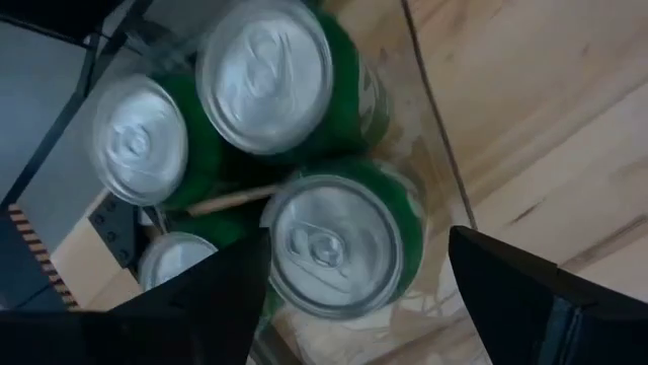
> Work out where to send the fingers, relative to themselves, to reach the green can at <167, 163>.
left 74 mm; up 19 mm; forward 30 mm
